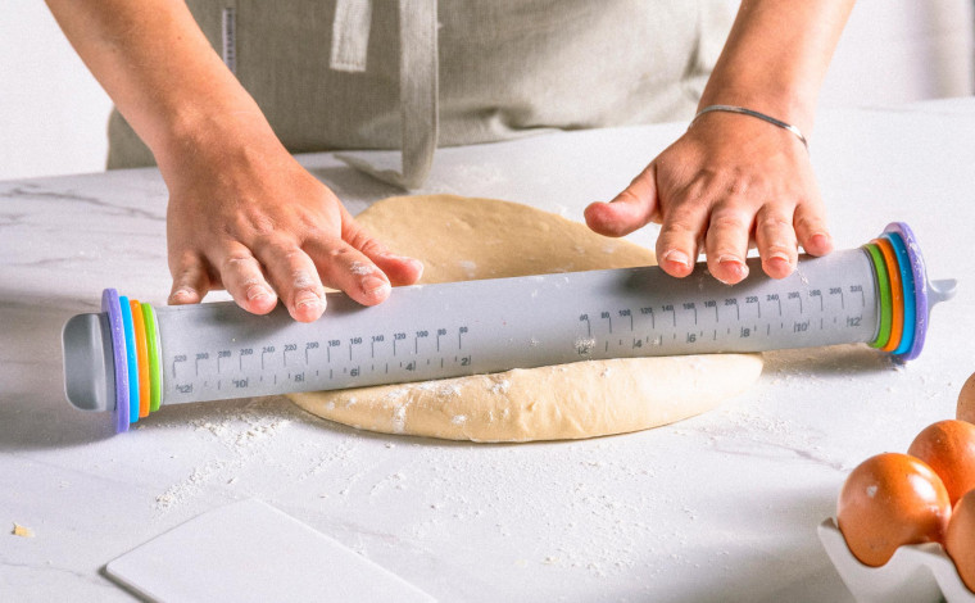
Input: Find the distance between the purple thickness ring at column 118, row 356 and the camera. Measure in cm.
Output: ~66.3 cm.
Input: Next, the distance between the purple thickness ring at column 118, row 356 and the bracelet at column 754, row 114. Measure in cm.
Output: ~38.8 cm.
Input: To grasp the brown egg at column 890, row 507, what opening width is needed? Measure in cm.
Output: ~4.2 cm.
